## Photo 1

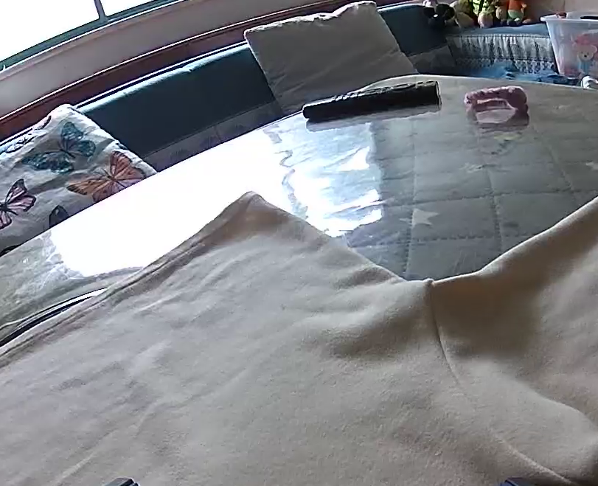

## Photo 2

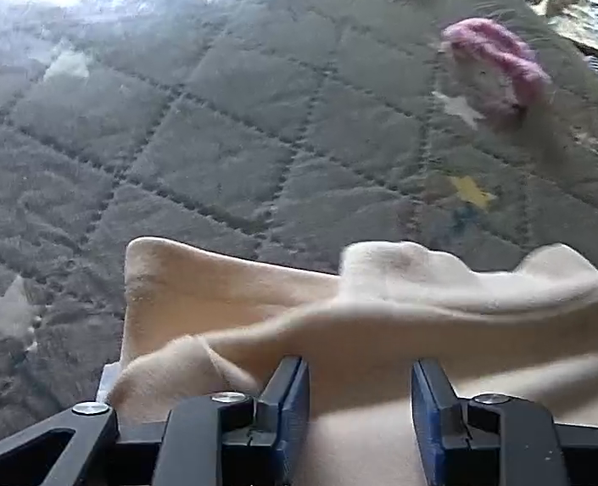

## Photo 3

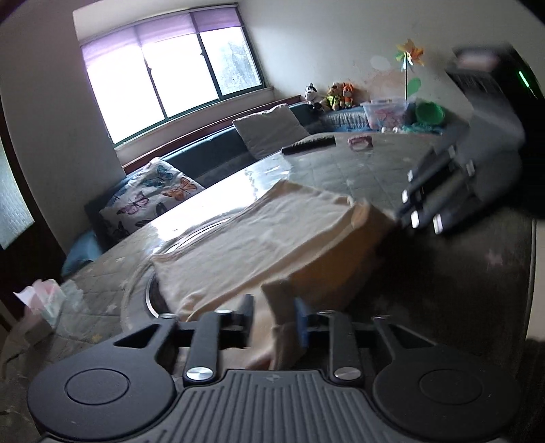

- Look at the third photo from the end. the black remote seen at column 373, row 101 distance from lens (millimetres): 633
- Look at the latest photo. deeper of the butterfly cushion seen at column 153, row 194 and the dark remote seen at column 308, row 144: butterfly cushion
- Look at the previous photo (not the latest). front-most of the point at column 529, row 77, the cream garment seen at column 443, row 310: cream garment seen at column 443, row 310
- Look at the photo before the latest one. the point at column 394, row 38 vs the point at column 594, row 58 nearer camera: point at column 394, row 38
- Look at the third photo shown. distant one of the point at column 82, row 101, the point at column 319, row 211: point at column 82, row 101
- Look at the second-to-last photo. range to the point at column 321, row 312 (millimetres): 168
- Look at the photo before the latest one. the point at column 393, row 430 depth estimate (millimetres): 158
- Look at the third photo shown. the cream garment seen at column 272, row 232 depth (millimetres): 350
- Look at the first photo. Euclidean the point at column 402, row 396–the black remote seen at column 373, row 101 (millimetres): 500
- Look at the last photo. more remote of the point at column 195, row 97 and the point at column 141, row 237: point at column 195, row 97
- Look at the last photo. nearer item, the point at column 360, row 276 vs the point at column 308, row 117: point at column 360, row 276
